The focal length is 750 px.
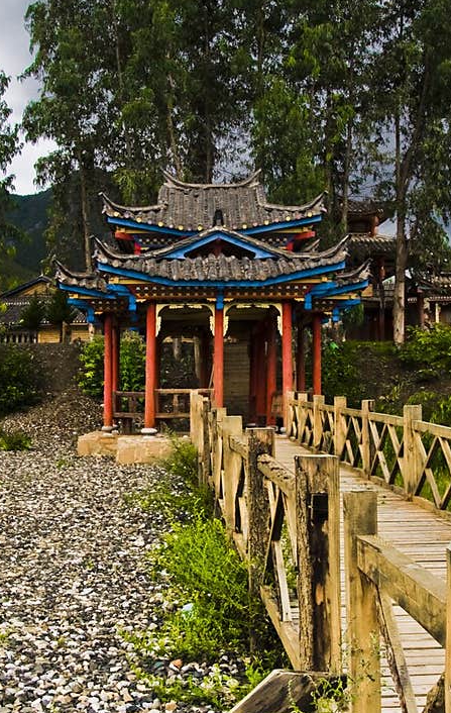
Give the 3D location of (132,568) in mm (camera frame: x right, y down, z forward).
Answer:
(-907, 2049, 7205)

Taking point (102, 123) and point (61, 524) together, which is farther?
point (102, 123)

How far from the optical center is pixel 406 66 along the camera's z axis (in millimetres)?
30078

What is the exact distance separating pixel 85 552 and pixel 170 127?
22.8 metres

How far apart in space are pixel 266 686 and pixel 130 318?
15145mm

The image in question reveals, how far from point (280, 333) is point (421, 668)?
483 inches

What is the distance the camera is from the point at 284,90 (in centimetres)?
2630

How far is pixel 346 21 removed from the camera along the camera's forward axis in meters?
29.6

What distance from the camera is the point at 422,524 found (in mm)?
7310

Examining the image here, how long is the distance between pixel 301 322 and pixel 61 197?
15436 mm

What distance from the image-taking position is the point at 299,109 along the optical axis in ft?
85.2

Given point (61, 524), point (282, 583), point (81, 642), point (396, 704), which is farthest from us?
point (61, 524)

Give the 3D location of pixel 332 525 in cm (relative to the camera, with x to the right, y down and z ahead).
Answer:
(46, 73, 329)

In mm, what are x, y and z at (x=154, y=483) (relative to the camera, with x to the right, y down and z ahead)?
(-1145, 2029, 11935)

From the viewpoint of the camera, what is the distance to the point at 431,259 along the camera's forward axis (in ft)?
103

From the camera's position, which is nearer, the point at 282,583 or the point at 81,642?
the point at 282,583

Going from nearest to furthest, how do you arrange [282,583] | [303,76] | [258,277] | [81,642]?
[282,583] < [81,642] < [258,277] < [303,76]

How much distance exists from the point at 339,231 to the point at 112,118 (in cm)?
1014

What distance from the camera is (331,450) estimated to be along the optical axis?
39.6 ft

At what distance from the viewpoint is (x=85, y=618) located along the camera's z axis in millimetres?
5829

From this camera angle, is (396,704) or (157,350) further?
(157,350)

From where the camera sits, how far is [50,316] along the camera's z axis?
111ft

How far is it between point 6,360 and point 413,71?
1988 centimetres
